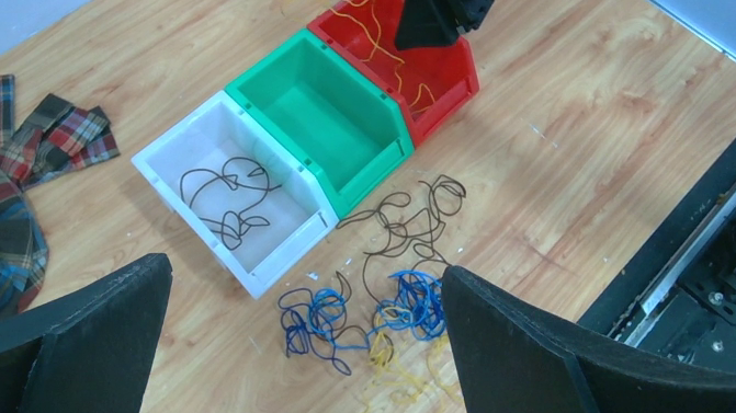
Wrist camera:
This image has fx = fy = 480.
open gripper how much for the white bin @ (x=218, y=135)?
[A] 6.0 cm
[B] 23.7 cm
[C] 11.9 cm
C
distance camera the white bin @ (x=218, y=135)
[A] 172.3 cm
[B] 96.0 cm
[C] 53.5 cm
C
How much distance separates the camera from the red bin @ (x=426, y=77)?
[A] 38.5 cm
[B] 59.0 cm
B
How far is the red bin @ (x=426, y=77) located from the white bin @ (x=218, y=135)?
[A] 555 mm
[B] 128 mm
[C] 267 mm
C
